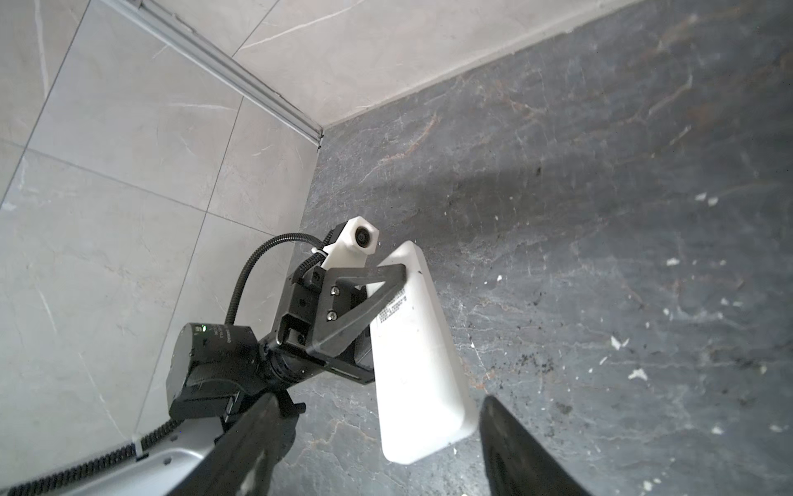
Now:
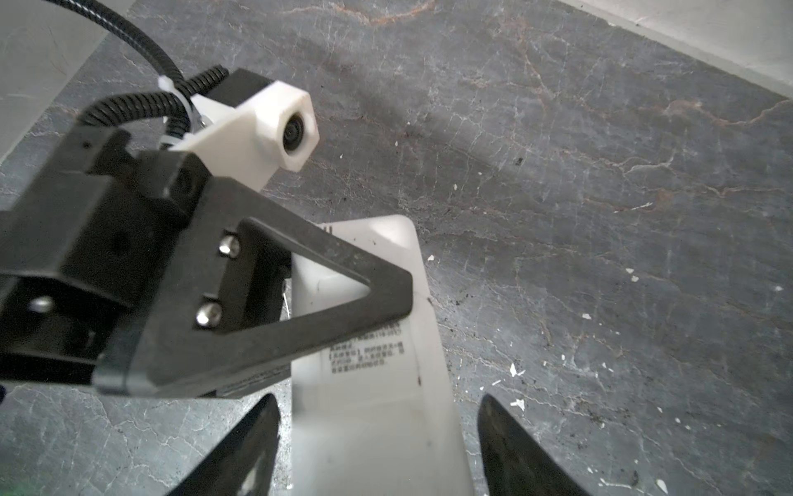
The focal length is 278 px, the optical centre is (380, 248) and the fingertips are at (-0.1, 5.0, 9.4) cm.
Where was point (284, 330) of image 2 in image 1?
[355, 310]
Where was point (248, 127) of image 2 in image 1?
[342, 246]
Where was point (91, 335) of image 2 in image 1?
[303, 336]
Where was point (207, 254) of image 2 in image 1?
[327, 296]
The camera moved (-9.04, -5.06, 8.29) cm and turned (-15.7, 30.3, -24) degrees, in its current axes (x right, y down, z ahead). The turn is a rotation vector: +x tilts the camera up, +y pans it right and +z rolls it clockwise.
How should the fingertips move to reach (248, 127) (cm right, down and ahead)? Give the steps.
Same point in image 1: (342, 246)
Lens distortion: small
Without the rotation = (342, 246) rotated by (15.7, -30.3, 24) degrees = (184, 99)
Disparity in x = 184 − 248 = -64 px
Pixels from centre = 184 − 380 = -196 px
Depth = (focal length × move right − pixels from centre × move ahead) / disparity = (278 × (-9.04) − (-196) × 8.29) / (-64) = (-2513.12 − (-1624.84)) / (-64) = -888.28 / (-64) = 13.9 cm
Right of the camera ≈ -6.6 cm
Down from the camera ≈ -5.7 cm
From the fingertips = (right, down, depth) − fingertips = (-6.6, -5.7, 13.9) − (-0.1, 5.0, 9.4) = (-6.5, -10.7, 4.5) cm
Between the fingers? no
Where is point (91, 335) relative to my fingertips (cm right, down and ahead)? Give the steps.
Same point in image 1: (303, 336)
Lens distortion: small, but non-square pixels can throw off triangulation
Depth by eye ≈ 7.7 cm
Right of the camera ≈ -8.0 cm
Down from the camera ≈ 2.2 cm
From the fingertips = (right, down, depth) − fingertips = (-8.0, 2.2, 7.7) − (-0.1, 5.0, 9.4) = (-7.9, -2.8, -1.7) cm
Between the fingers? no
